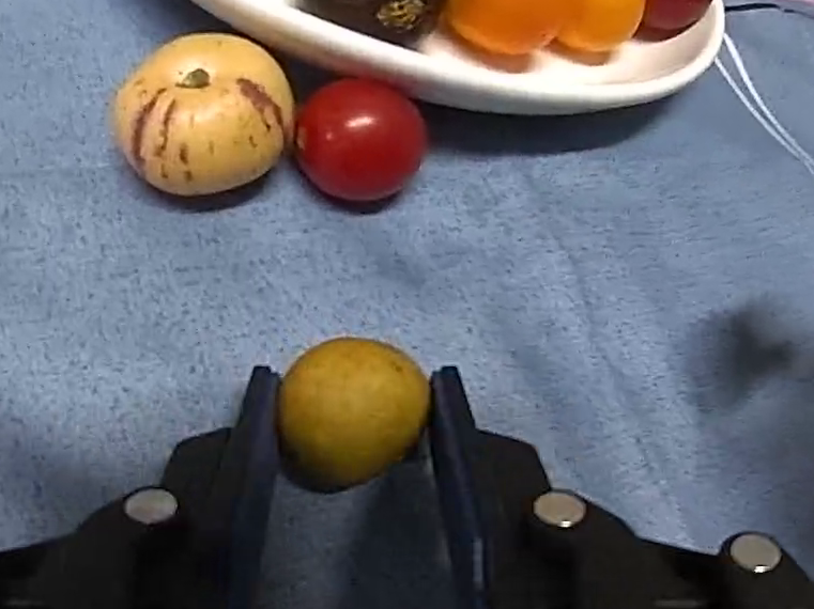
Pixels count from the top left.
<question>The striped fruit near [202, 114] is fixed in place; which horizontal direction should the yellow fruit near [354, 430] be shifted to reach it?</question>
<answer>left</answer>
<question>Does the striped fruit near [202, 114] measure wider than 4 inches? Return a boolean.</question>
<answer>false</answer>
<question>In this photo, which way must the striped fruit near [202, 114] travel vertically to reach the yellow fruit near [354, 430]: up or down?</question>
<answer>down</answer>
